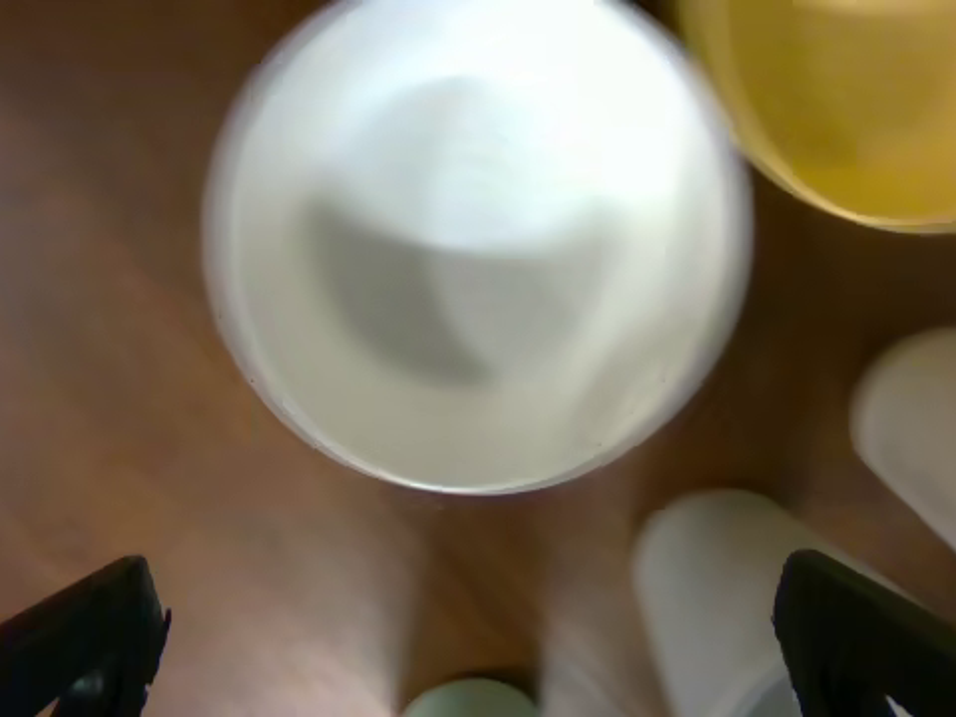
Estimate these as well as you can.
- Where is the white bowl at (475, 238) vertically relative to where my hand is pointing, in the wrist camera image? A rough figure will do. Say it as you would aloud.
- up: two centimetres
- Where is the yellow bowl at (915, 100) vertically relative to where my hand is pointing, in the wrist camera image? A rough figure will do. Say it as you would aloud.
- up: six centimetres
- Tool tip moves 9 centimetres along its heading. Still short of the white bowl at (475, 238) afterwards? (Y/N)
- Y
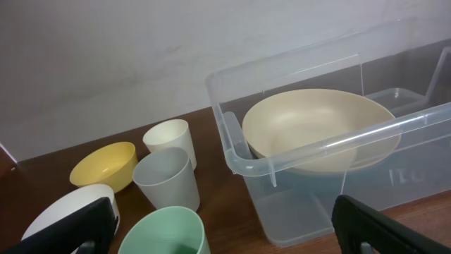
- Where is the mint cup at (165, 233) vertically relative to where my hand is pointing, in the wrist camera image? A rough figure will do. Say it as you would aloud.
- down: thirteen centimetres
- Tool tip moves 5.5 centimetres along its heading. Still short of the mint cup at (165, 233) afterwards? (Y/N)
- Y
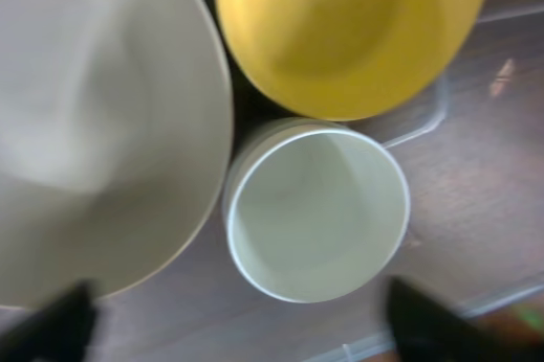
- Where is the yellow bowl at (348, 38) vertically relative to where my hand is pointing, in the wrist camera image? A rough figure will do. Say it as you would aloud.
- up: six centimetres
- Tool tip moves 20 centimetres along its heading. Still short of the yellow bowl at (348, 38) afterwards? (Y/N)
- N
